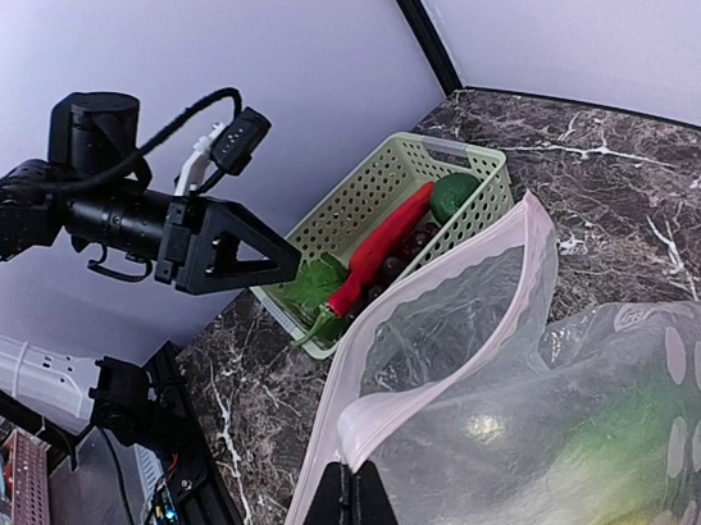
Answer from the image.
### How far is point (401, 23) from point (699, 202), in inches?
23.4 in.

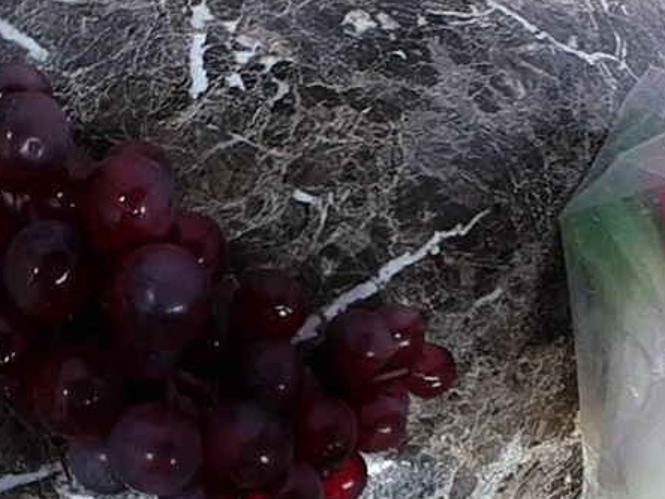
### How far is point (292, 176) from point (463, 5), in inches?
5.3 in.

